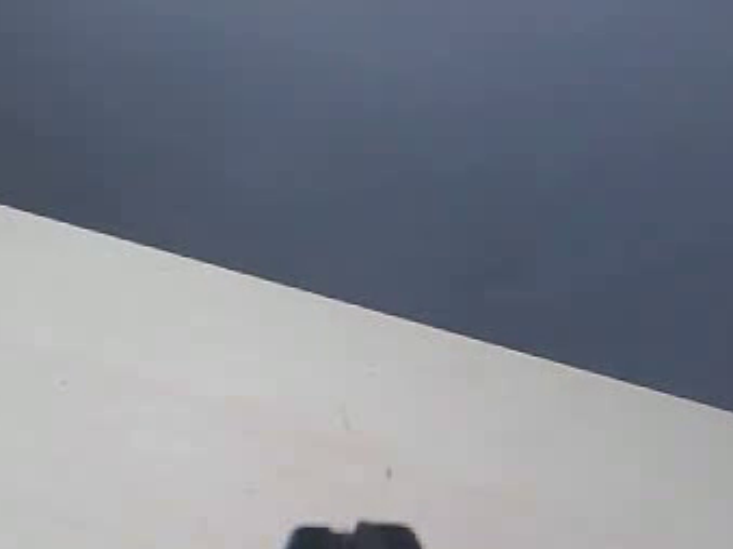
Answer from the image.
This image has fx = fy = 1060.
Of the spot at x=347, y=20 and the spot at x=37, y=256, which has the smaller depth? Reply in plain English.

The spot at x=37, y=256 is closest.

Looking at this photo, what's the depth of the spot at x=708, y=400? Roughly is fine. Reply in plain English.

Close to 102 centimetres.

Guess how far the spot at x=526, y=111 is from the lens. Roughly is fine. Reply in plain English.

It's about 94 centimetres away.

